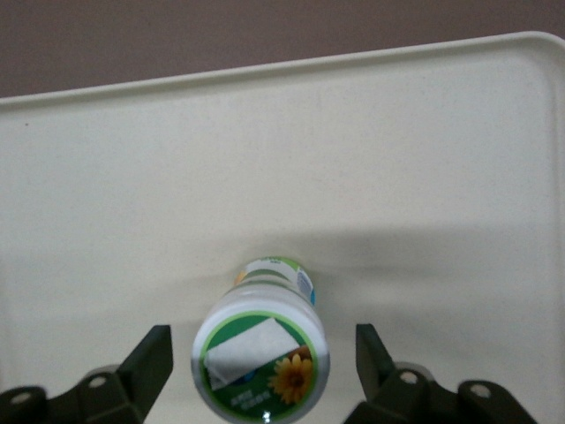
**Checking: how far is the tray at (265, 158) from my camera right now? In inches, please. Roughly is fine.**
8 in

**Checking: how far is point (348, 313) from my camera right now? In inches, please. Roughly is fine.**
8 in

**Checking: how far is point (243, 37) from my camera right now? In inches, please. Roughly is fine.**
8 in

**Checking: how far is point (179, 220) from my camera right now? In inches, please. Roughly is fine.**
8 in

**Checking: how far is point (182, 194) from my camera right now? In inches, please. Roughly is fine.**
8 in

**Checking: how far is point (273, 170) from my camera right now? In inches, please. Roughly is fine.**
8 in

